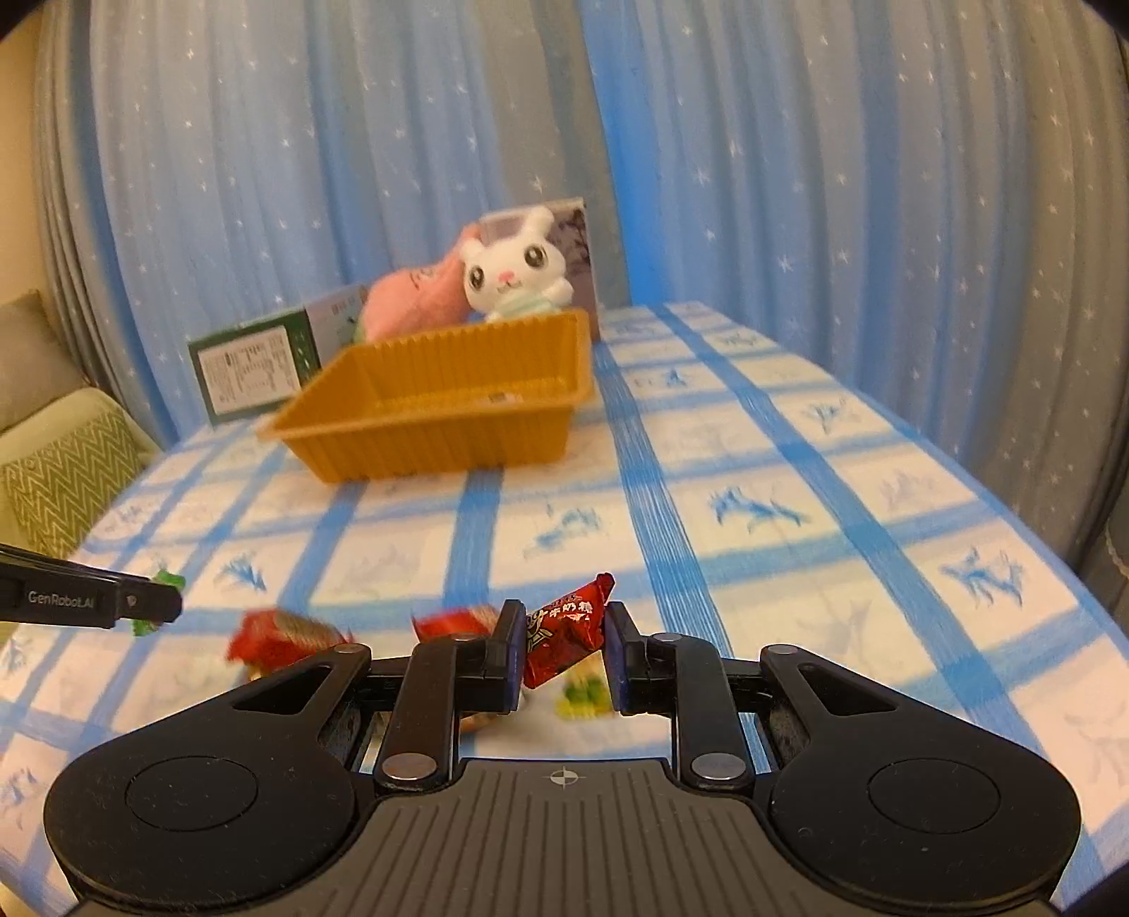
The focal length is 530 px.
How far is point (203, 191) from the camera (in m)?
0.846
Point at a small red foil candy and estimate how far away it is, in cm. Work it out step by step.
Location: (566, 632)
Edges: (552, 603), (584, 657)
Span in pixels = √((584 - 552)² + (657 - 603)²) = 63 px
Actual span ≈ 1.7 cm
Distance = focal length × actual span / span in pixels = 530 × 1.7 / 63 = 14.3 cm
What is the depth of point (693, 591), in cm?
26.5
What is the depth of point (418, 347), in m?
0.532
